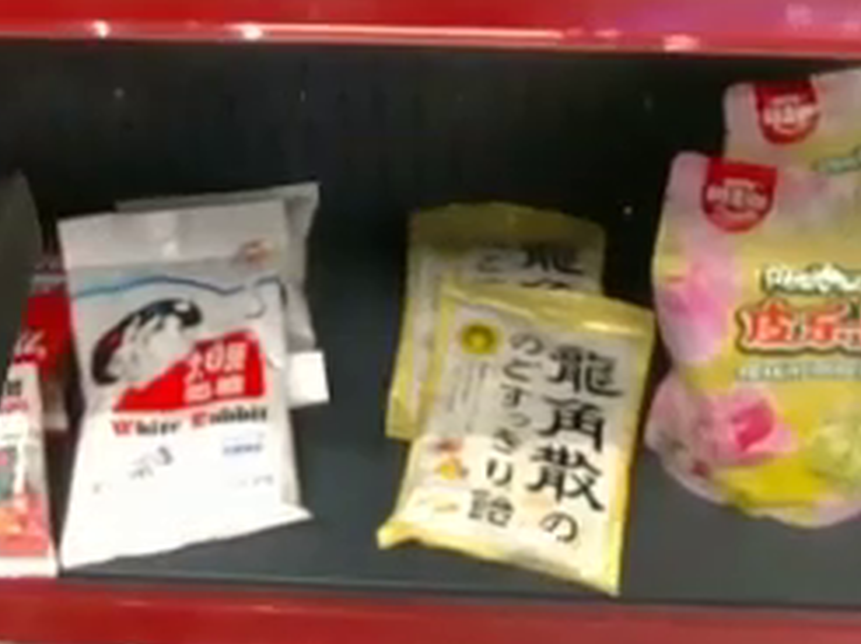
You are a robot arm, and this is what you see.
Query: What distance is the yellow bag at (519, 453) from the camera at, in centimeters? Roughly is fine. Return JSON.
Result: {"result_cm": 65}
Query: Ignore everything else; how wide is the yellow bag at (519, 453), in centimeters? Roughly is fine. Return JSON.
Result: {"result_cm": 12}
